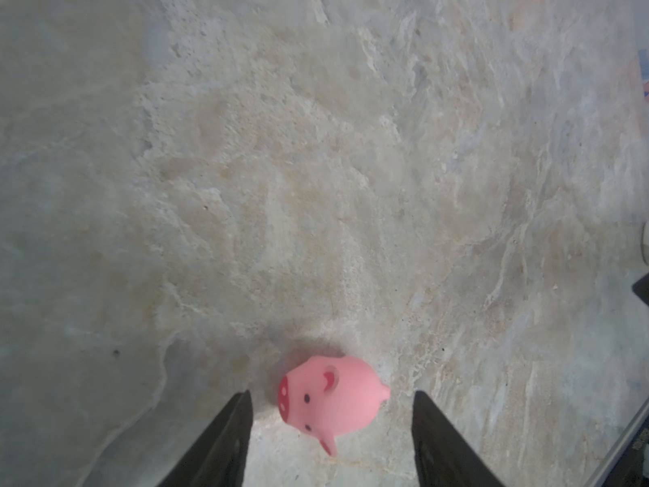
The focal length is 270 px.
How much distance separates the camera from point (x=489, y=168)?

21.9 cm

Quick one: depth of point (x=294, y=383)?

11.7 cm

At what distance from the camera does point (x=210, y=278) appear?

11.9 cm

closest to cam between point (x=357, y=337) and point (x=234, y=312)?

point (x=234, y=312)

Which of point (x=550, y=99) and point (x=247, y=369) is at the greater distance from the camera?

point (x=550, y=99)

